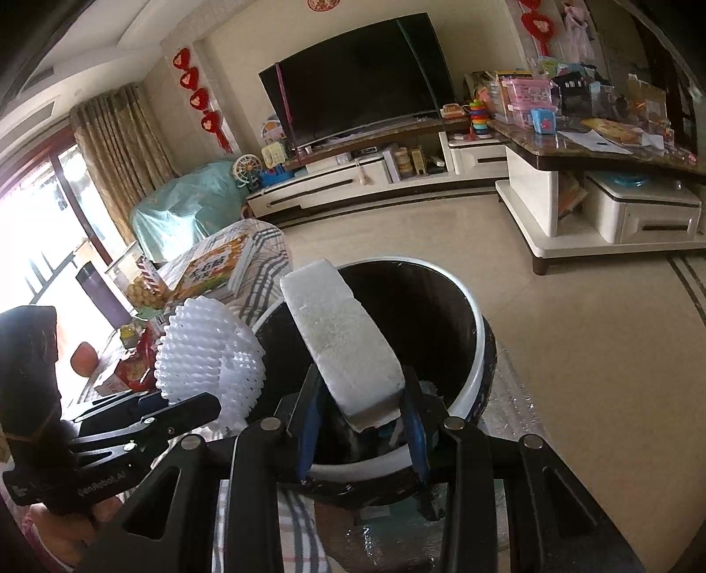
Input: the surface at 264,130 further from lens than the surface at 482,331
Answer yes or no.
Output: yes
Input: Using depth, how far is the surface at 156,135 from the surface at 347,314?
Output: approximately 3269 mm
Input: If you measured from the camera, would the surface at 474,236 or the surface at 347,314 be closer?
Output: the surface at 347,314
Input: Compare the depth of the surface at 341,112 and the surface at 206,347; which is closer to the camera?
Output: the surface at 206,347
Input: Say the depth of the surface at 156,135.
Output: approximately 1857 mm
Input: How far does the surface at 264,130 sit from the surface at 341,112?
Output: approximately 750 mm
